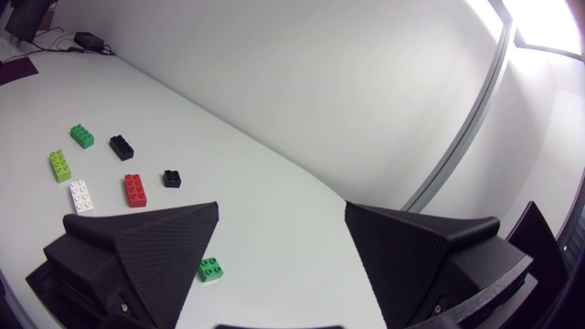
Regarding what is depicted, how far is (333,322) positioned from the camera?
0.285 m

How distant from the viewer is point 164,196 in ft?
1.116

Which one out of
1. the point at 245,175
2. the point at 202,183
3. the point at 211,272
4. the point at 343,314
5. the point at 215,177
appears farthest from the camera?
the point at 245,175

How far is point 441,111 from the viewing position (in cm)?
72.3

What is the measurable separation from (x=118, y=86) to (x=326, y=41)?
785 mm

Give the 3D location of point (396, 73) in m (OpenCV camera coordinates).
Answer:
(0.441, -0.318, 0.695)

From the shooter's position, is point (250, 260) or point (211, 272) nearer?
point (211, 272)

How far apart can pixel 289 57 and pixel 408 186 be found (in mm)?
792

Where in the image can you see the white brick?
(81, 196)

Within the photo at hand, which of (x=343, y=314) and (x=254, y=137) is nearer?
(x=343, y=314)

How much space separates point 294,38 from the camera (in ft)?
2.252

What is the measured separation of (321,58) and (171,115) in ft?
1.857

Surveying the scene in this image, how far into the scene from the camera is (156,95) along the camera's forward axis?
65.9cm

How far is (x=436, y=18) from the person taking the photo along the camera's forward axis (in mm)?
570

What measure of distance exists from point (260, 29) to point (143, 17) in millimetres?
609

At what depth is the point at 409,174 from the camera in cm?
84.7

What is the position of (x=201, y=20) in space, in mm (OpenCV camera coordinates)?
(-338, -543, 671)

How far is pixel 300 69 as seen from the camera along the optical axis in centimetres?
73.0
